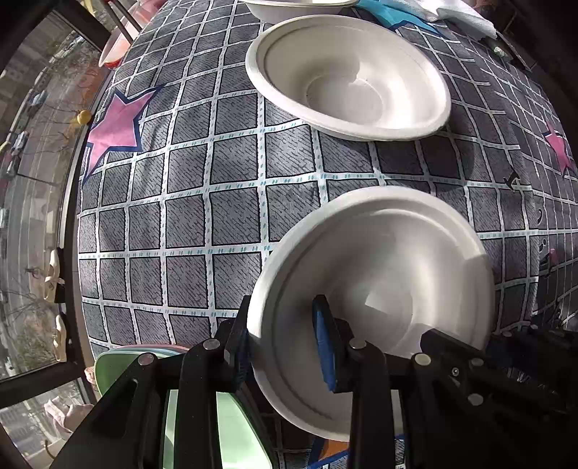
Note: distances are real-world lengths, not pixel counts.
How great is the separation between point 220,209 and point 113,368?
0.590 ft

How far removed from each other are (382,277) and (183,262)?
15.1cm

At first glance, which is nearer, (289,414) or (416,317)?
(289,414)

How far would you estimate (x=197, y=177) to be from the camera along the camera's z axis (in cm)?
17.3

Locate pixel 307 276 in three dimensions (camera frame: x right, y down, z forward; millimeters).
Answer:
(12, 16, 119)

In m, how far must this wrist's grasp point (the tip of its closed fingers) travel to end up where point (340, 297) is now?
0.035

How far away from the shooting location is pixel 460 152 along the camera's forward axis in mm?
162

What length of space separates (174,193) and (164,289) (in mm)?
85

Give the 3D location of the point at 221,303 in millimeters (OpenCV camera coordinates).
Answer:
(-50, 46, 168)

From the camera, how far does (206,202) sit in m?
0.172

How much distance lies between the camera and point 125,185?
0.178 meters

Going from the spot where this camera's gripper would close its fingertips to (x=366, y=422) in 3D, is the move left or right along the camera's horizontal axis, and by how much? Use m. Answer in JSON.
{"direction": "right", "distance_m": 0.022}

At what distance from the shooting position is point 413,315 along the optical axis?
13.2 cm

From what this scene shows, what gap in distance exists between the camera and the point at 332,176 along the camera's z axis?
0.555ft

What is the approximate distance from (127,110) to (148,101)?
32 mm

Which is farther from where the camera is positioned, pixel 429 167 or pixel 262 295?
pixel 429 167

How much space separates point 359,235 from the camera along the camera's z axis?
0.120 meters

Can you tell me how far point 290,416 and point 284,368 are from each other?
0.096 feet

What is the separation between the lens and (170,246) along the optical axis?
17.2 cm

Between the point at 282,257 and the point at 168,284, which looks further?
the point at 168,284

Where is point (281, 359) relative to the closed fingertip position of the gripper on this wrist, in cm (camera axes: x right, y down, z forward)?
(-0.2, 2.8, -1.9)

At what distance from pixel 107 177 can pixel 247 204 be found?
173 mm

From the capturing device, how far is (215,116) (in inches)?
6.87

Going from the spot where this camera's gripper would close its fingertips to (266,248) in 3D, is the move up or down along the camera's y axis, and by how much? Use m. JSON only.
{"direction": "up", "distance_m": 0.033}

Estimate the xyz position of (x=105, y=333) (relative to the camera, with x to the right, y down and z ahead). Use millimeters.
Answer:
(-198, 97, 171)
